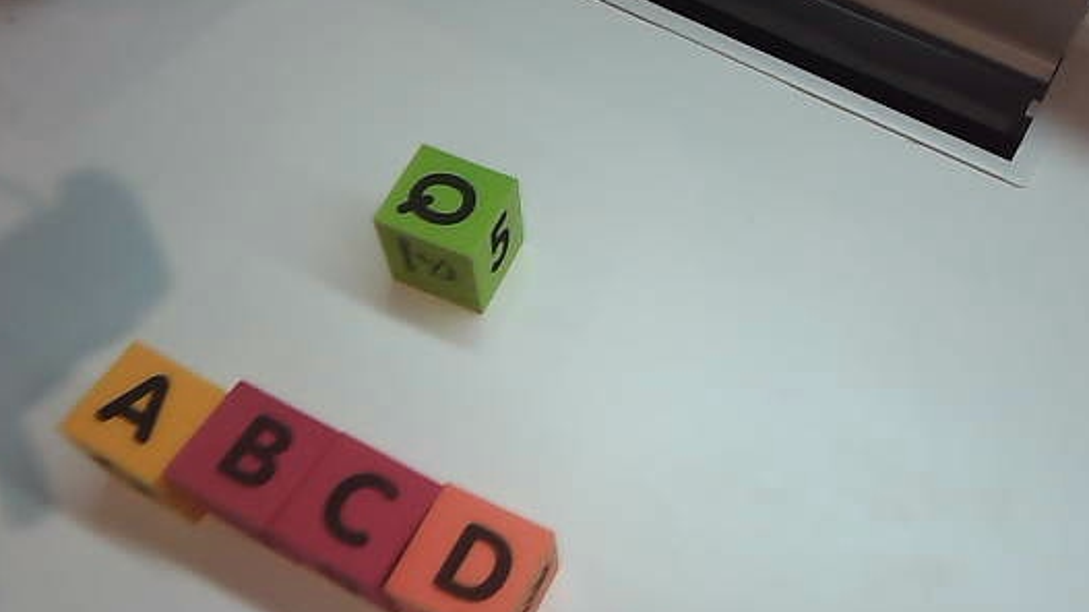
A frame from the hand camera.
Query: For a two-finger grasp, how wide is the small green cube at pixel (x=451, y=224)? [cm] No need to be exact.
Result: 7cm
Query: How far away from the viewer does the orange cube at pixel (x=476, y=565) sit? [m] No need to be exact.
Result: 0.37m
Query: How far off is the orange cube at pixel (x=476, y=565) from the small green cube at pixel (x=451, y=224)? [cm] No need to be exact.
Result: 17cm
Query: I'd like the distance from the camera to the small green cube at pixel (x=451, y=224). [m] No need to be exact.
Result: 0.44m
